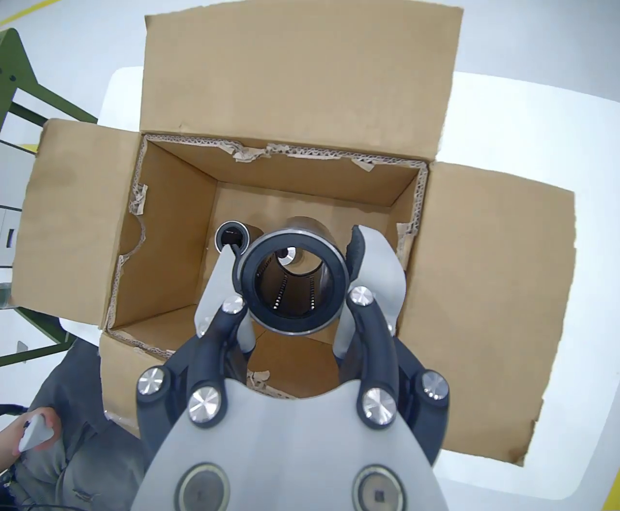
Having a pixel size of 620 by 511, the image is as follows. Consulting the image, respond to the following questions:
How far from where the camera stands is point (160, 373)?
7.0 cm

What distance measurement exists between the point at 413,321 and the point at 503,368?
0.078 metres

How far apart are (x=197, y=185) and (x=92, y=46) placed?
5.697 feet

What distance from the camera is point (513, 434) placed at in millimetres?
161

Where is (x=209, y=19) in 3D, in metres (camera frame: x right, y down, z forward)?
(-0.086, -0.217, 0.203)

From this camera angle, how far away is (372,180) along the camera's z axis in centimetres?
24.1

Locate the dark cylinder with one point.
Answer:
(233, 235)

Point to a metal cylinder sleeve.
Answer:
(292, 285)

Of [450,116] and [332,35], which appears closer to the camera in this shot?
[332,35]

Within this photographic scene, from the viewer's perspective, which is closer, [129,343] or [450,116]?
[129,343]

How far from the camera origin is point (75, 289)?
243 millimetres

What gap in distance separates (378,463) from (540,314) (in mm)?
204

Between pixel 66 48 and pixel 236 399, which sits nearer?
pixel 236 399

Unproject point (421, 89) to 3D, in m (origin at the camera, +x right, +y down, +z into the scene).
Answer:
(0.096, -0.126, 0.174)

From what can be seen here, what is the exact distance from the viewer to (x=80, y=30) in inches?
47.94

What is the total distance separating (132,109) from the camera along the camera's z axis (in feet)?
1.488

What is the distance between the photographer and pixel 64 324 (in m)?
0.460

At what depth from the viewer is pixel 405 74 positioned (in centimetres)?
17.5

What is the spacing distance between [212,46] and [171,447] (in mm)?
290
